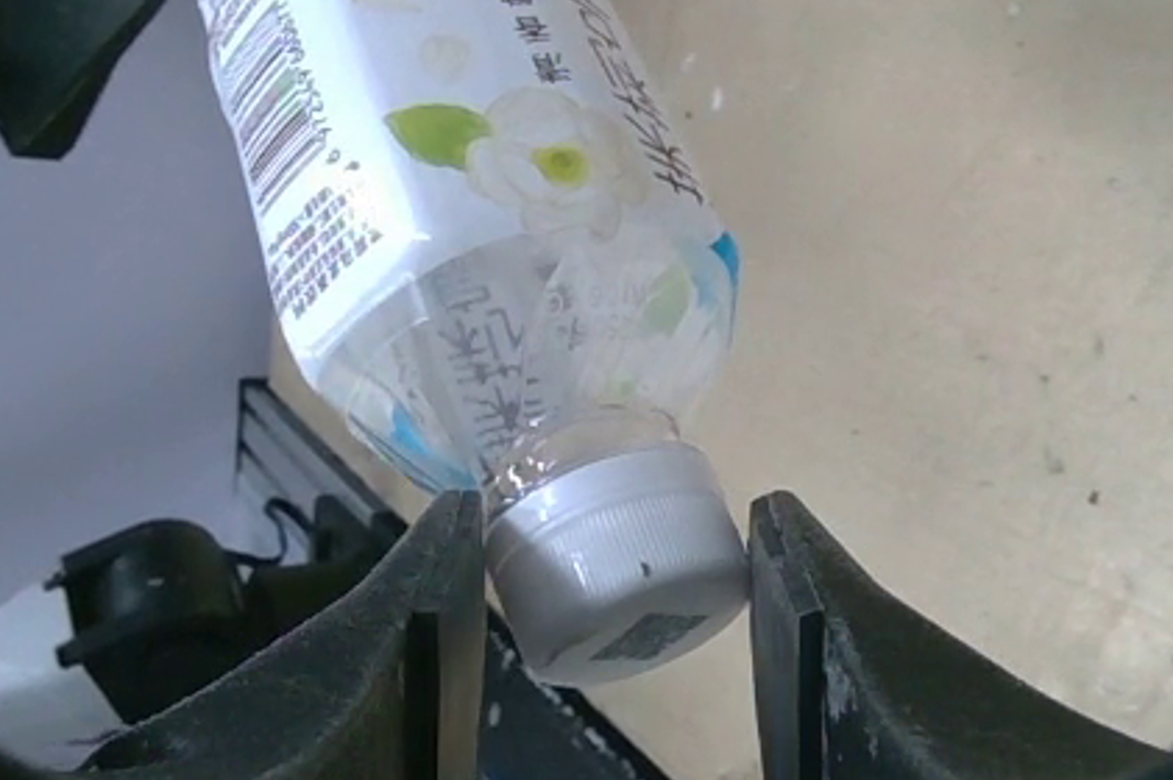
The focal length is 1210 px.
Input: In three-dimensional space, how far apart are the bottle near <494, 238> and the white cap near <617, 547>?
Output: Roughly 38 millimetres in a straight line.
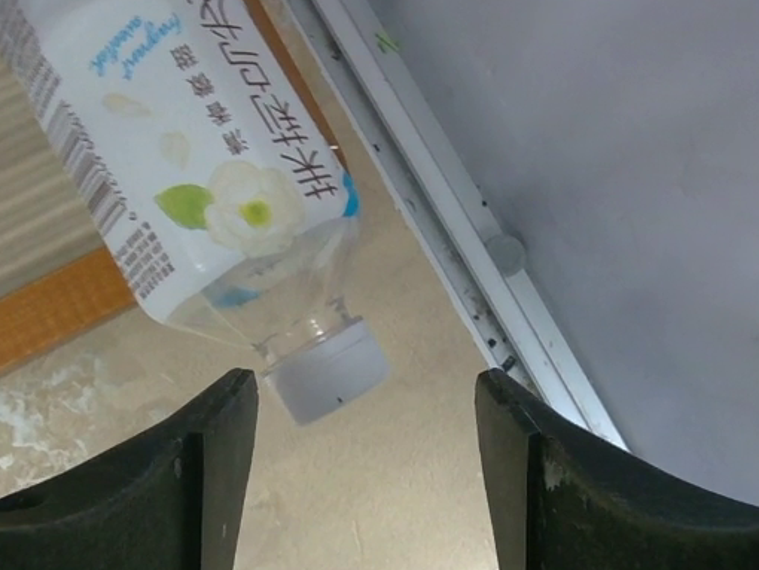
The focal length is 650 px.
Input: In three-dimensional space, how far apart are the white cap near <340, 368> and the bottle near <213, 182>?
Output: Roughly 52 millimetres in a straight line.
